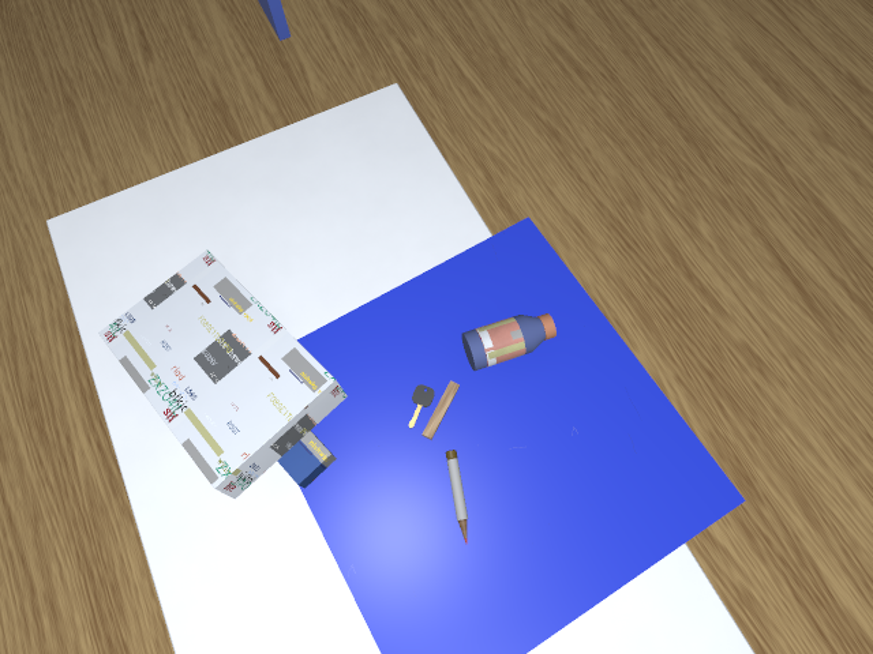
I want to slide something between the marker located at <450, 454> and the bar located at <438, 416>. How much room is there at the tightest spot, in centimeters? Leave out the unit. 2
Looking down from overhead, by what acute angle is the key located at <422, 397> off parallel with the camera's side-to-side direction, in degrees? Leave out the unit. 69
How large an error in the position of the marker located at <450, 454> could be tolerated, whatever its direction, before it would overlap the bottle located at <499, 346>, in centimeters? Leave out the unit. 9
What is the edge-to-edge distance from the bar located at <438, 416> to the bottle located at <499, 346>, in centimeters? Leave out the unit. 2
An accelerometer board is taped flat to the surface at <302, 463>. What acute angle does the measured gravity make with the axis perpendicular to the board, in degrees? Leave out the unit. 0
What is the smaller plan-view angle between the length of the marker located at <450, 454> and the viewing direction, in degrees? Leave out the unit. 8
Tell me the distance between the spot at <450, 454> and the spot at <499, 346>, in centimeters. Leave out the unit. 13
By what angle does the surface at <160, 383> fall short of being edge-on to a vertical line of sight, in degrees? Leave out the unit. 80
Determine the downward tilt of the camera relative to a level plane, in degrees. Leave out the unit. 68
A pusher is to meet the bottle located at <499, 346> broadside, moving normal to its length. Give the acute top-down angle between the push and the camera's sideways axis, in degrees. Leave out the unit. 72
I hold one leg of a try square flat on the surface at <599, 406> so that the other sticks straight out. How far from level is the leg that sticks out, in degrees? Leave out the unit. 90
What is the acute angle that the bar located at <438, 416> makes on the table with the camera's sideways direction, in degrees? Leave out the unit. 62
